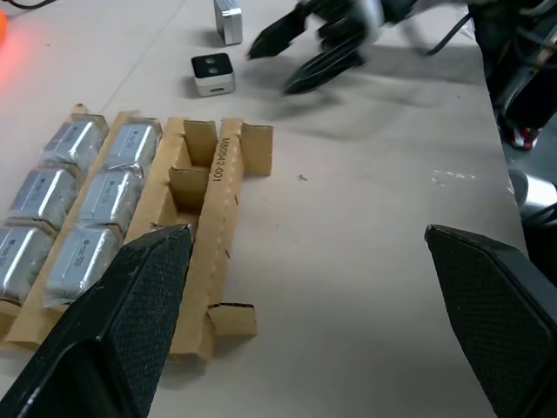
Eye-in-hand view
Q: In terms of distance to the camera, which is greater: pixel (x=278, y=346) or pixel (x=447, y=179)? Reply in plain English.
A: Of pixel (x=278, y=346) and pixel (x=447, y=179), the more distant from the viewpoint is pixel (x=447, y=179).
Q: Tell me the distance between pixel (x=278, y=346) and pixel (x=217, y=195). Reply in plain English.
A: The straight-line distance between pixel (x=278, y=346) and pixel (x=217, y=195) is 100 millimeters.
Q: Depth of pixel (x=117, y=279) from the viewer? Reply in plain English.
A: The z-distance from the camera to pixel (x=117, y=279) is 67 millimeters.
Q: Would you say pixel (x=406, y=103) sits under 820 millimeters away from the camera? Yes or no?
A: Yes.
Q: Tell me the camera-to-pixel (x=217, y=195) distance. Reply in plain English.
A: From where the picture was taken, pixel (x=217, y=195) is about 222 millimeters away.
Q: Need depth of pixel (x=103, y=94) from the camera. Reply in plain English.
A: From where the picture was taken, pixel (x=103, y=94) is about 337 millimeters away.
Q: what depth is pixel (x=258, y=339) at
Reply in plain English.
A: In camera coordinates, pixel (x=258, y=339) has a depth of 206 millimeters.
